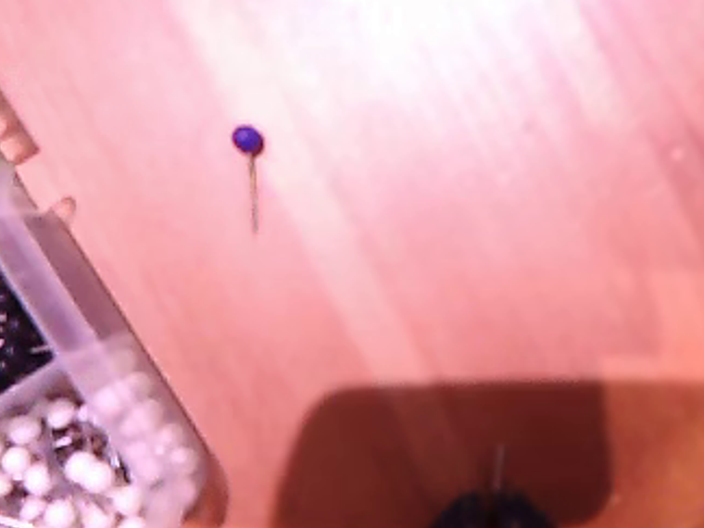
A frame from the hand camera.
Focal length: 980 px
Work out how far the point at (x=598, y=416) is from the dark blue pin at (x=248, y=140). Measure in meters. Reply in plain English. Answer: approx 0.059 m
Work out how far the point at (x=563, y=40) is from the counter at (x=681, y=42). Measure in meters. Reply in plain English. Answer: approx 0.015 m
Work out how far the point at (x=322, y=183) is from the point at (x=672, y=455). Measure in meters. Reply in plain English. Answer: approx 0.059 m
